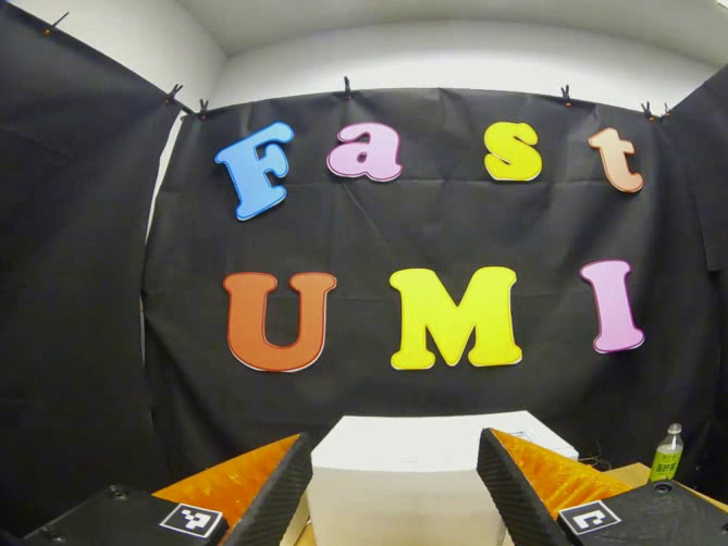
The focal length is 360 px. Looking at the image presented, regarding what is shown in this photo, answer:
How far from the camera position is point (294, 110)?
103.2 centimetres

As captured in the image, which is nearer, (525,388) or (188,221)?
(525,388)

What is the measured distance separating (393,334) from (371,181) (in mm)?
479

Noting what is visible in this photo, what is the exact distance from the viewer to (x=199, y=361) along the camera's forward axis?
0.837 metres

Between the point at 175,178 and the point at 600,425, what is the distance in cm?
151.5

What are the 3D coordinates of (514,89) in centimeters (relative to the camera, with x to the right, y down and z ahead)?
(54.0, -79.2, 105.0)

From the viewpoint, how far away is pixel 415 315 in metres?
0.855

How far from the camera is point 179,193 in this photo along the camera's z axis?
971 millimetres

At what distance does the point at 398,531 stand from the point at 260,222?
878mm

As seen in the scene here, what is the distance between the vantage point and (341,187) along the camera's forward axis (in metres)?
0.945

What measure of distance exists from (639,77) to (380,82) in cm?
135.6

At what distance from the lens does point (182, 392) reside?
0.826 metres

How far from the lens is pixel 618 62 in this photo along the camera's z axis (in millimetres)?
1139

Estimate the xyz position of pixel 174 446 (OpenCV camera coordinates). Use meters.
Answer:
(-0.571, 0.561, 0.791)

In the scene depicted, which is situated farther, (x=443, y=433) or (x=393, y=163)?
(x=393, y=163)

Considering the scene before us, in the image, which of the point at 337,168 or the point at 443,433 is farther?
the point at 337,168

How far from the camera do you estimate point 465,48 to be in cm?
143.9

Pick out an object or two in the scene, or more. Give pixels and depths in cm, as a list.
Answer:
- white microwave (402, 498): 37.2 cm
- bottle (667, 454): 37.3 cm
